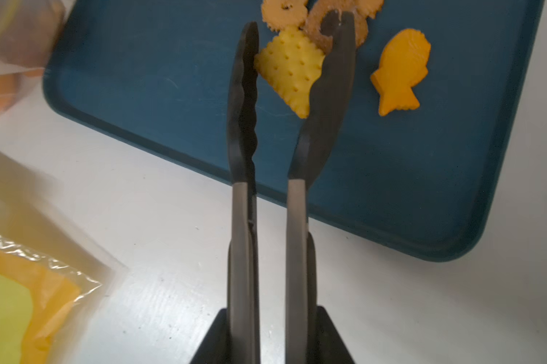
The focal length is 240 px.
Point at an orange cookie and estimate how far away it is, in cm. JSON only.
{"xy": [284, 12], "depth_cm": 20.8}
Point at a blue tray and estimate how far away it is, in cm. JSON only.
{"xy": [137, 77], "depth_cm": 21.9}
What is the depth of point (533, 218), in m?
0.183
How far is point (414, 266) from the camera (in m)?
0.185
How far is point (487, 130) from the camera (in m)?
0.191
